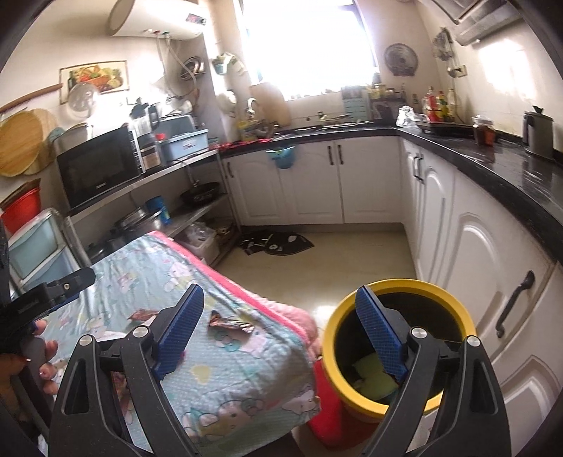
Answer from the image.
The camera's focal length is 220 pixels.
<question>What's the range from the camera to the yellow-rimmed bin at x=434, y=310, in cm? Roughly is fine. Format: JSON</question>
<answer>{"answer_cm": 32}</answer>
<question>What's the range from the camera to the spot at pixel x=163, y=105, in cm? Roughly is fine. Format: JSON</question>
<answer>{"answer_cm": 138}</answer>
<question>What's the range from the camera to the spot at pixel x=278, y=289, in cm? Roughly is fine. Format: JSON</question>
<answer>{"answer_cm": 120}</answer>
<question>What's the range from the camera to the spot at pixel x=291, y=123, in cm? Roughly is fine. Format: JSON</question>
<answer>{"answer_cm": 179}</answer>
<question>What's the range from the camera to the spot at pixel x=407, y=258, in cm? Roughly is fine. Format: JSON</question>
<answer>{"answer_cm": 113}</answer>
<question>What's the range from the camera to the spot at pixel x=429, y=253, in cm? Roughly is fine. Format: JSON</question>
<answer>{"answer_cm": 68}</answer>
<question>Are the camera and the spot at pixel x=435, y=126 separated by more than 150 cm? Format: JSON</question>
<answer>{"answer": false}</answer>
